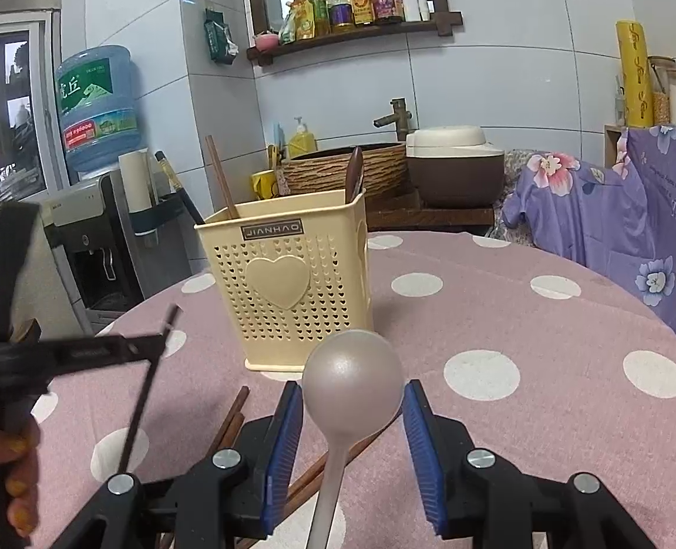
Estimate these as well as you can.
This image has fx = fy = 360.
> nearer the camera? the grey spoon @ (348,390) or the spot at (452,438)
Out of the grey spoon @ (348,390) and the spot at (452,438), closest to the camera is the spot at (452,438).
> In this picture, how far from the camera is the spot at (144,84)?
The camera sees the spot at (144,84) at a depth of 36.8 inches.
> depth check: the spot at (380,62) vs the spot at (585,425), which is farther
Of the spot at (380,62) and the spot at (585,425), the camera is farther from the spot at (380,62).
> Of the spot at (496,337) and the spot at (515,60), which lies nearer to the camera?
Of the spot at (496,337) and the spot at (515,60), the camera is closer to the spot at (496,337).
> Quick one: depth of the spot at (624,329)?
The spot at (624,329) lies at roughly 11.5 inches from the camera.
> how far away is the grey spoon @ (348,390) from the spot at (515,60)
In the real scene, the spot at (515,60) and the grey spoon @ (348,390) are separated by 50.6 inches, point to point.
